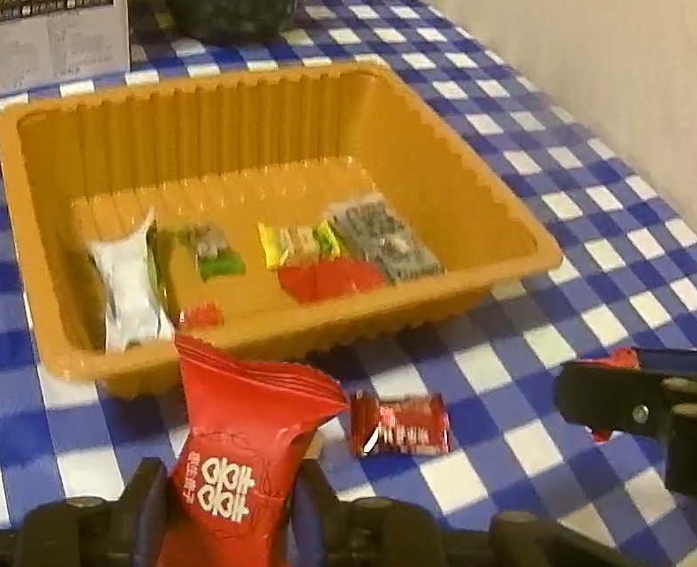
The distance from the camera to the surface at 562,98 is 63.4 cm.
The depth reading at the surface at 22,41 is 44.2 cm.
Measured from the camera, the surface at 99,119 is 37.5 cm away.
